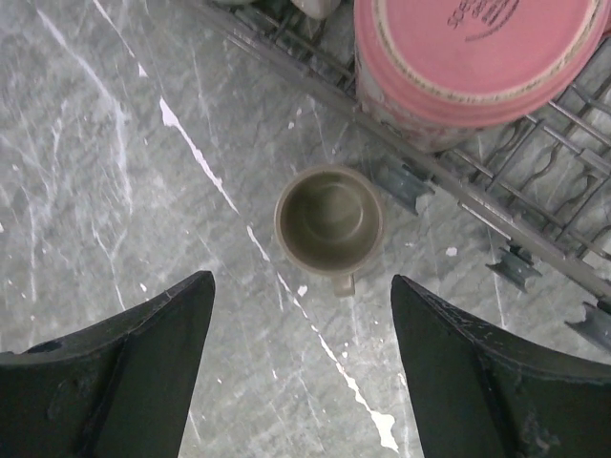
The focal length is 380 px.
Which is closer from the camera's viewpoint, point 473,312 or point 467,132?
point 467,132

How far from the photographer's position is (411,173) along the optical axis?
0.574ft

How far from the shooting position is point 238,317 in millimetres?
294

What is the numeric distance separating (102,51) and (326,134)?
0.177 metres

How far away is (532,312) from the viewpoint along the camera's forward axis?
266mm

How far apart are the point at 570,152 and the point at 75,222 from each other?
1.203 ft

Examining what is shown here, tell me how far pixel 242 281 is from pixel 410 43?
208 millimetres

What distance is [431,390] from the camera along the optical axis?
0.359ft

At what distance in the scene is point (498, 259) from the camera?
0.861ft

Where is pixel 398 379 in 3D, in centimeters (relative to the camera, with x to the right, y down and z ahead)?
(7.2, 11.4, 28.6)

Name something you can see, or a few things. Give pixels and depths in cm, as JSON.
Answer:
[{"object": "olive mug", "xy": [329, 220], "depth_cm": 26.9}, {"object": "pink mug", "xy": [477, 57], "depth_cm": 12.9}]

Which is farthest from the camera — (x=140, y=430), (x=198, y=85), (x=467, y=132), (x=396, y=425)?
(x=396, y=425)

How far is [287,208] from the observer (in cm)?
23.4

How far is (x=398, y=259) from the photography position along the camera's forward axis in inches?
10.67

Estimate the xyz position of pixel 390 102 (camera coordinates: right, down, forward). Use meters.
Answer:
(0.034, -0.050, 0.145)

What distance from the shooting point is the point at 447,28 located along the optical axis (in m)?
0.130

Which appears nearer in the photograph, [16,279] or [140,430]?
[140,430]

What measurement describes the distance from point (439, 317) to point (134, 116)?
0.263 metres
